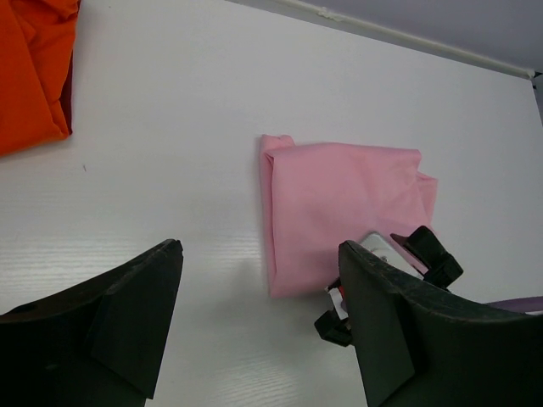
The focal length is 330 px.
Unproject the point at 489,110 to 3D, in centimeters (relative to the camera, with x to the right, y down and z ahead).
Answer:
(40.0, -18.1, 61.0)

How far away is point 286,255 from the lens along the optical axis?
1.231ft

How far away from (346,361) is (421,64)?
48.8 centimetres

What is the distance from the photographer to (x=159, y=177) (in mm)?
356

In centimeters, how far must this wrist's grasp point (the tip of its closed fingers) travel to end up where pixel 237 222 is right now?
23.1

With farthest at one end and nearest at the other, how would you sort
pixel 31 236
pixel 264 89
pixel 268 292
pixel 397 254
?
1. pixel 264 89
2. pixel 268 292
3. pixel 31 236
4. pixel 397 254

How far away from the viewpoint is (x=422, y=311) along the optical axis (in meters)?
0.068

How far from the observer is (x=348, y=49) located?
50.2cm

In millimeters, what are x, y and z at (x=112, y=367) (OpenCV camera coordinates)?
(-42, 41, 85)

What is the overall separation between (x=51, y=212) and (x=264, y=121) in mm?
253

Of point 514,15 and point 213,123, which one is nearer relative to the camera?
point 213,123

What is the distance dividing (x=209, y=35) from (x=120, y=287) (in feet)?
1.331

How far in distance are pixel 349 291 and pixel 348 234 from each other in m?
0.283

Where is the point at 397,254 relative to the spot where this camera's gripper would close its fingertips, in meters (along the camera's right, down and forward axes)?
(0.097, 0.018, 0.094)

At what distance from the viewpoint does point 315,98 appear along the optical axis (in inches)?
18.02

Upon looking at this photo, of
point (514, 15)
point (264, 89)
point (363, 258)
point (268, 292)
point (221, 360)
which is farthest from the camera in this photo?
point (514, 15)

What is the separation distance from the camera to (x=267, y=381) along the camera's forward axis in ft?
1.158

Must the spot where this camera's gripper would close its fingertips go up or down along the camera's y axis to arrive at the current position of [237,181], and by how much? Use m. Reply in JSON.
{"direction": "up", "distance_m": 0.047}

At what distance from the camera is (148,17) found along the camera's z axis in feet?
1.276

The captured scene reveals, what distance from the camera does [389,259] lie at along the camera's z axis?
0.796 feet

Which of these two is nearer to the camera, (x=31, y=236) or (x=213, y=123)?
(x=31, y=236)

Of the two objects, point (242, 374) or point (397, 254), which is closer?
point (397, 254)

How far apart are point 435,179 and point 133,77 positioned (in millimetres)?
438

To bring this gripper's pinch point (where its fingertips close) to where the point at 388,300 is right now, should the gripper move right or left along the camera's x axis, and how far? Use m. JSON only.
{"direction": "right", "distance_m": 0.036}

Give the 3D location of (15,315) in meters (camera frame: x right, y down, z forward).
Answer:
(-0.051, 0.021, 0.065)

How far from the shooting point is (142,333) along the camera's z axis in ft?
0.340
